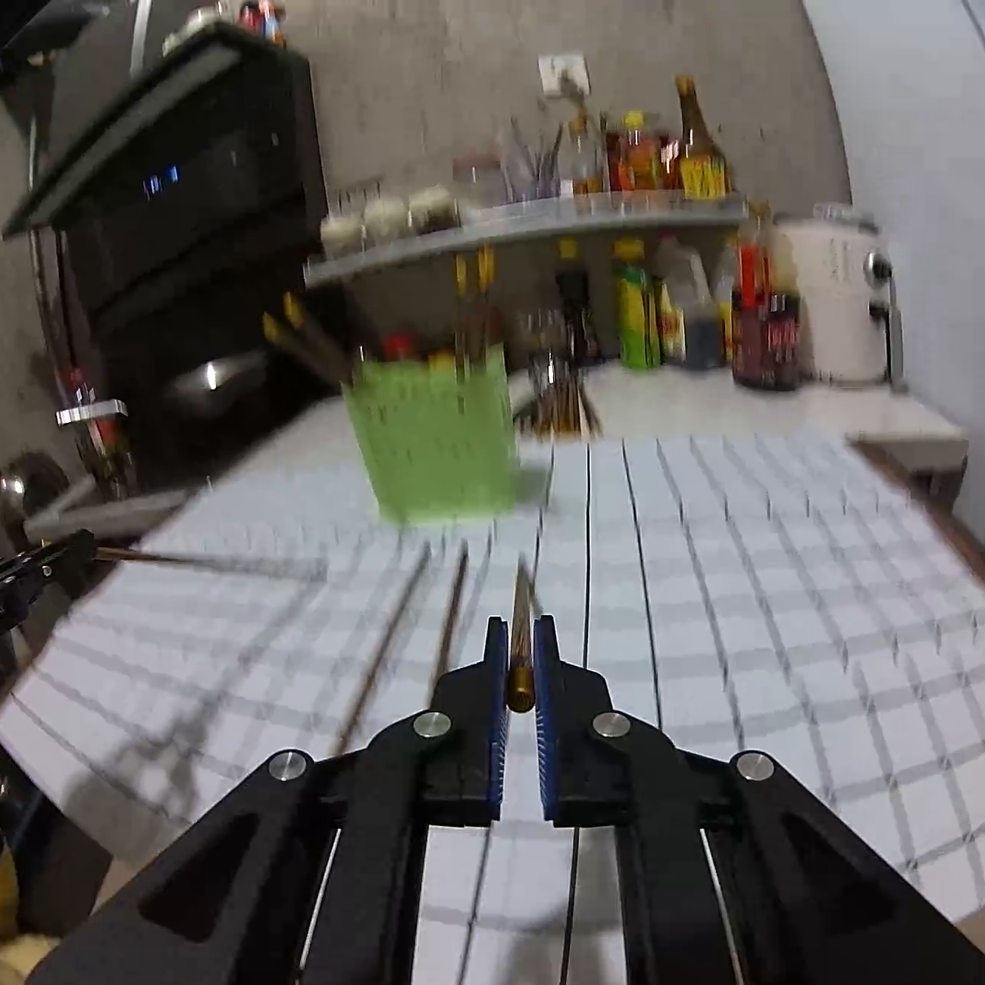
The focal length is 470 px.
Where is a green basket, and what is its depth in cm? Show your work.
Location: (434, 436)
Edges: (360, 446), (512, 428)
Apparent span = √((512 - 360)² + (446 - 428)²) = 153 px
Actual span ≈ 13.8 cm
Distance from the camera = focal length × actual span / apparent span = 470 × 13.8 / 153 = 42.4 cm
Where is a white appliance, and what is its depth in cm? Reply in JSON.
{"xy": [838, 268], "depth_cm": 52.3}
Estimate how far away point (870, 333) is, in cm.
55.8
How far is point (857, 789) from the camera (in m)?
0.15
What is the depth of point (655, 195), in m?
0.61
